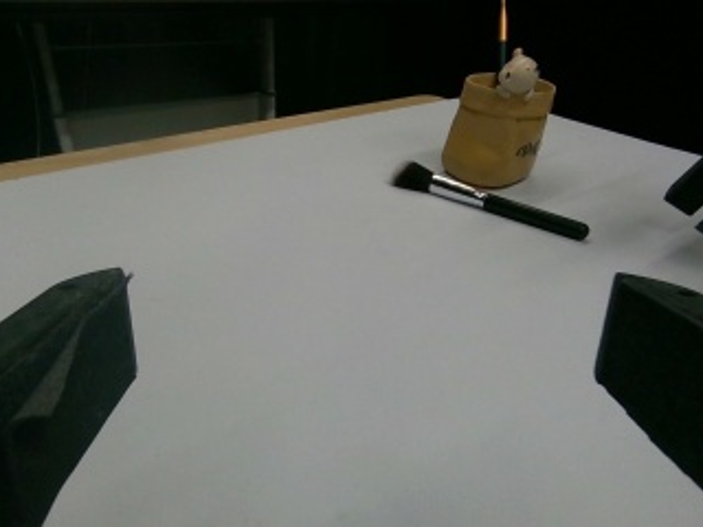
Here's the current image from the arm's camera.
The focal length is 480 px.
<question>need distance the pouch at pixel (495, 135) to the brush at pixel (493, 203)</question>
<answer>0.06 m</answer>
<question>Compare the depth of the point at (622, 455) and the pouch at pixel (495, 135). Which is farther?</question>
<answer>the pouch at pixel (495, 135)</answer>
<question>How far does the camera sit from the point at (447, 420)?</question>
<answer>0.20 m</answer>
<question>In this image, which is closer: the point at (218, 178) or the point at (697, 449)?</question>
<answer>the point at (697, 449)</answer>
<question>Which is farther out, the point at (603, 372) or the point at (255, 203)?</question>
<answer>the point at (255, 203)</answer>
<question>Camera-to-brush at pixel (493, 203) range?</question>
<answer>0.37 m</answer>
